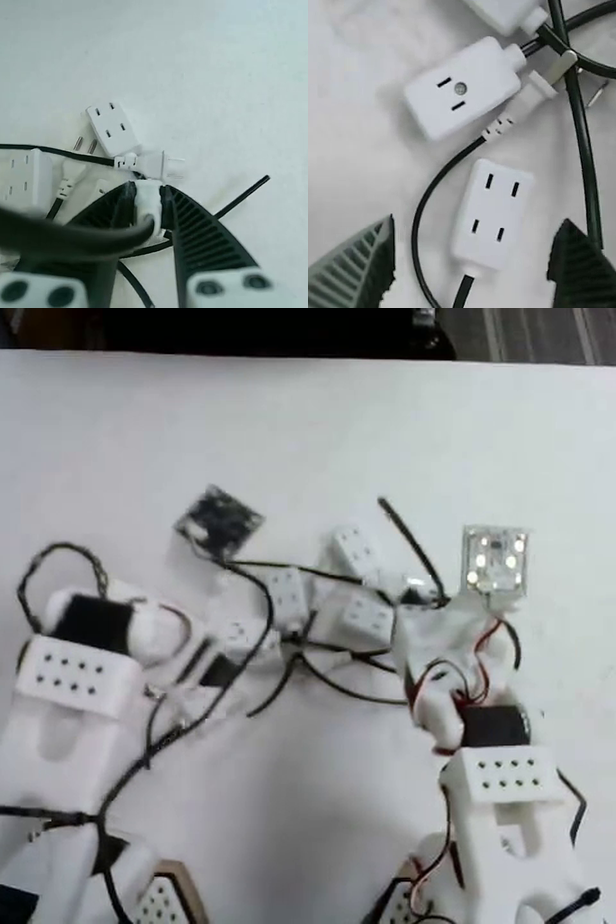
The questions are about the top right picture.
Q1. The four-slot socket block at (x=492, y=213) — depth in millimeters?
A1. 204 mm

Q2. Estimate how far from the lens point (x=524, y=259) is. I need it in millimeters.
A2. 208 mm

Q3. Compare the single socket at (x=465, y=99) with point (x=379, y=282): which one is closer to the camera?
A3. Point (x=379, y=282)

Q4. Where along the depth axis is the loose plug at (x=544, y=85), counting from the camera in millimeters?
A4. 182 mm

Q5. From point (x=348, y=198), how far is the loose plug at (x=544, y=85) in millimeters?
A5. 112 mm

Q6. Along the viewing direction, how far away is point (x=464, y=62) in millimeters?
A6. 182 mm

